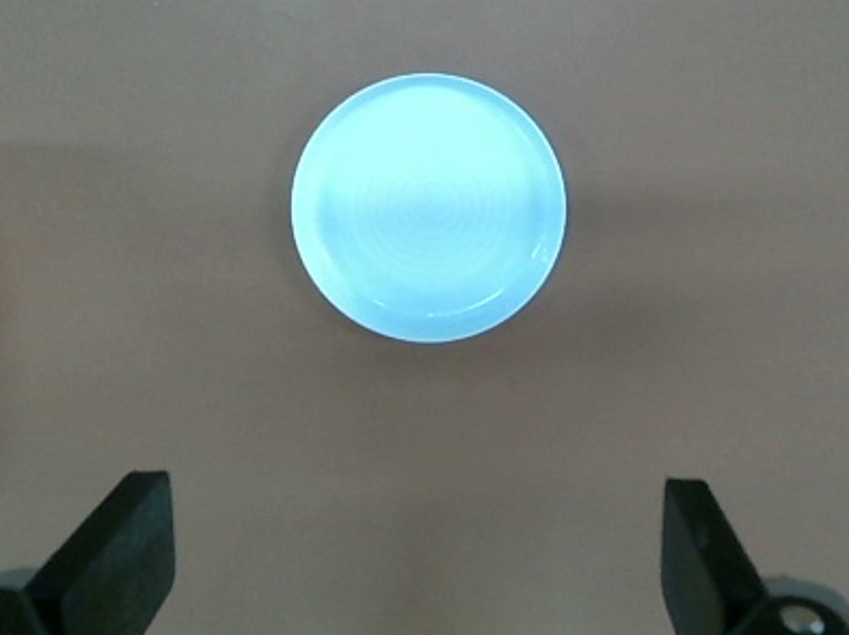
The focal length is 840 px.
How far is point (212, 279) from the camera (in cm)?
58.5
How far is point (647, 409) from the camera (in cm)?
61.2
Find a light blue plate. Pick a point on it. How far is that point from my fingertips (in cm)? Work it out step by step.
Where the fingertips would meet: at (425, 498), depth ≈ 16.4 cm
Light blue plate: at (428, 191), depth ≈ 57.6 cm
Forward = object depth - fingertip depth = 57.6 - 16.4 = 41.2 cm
Right of the fingertips ≈ -2.5 cm
Down from the fingertips ≈ -6.1 cm
Total distance = sqrt(forward^2 + right^2 + down^2) = sqrt(41.2^2 + (-2.5)^2 + (-6.1)^2) = 41.7 cm
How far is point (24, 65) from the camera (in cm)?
55.6
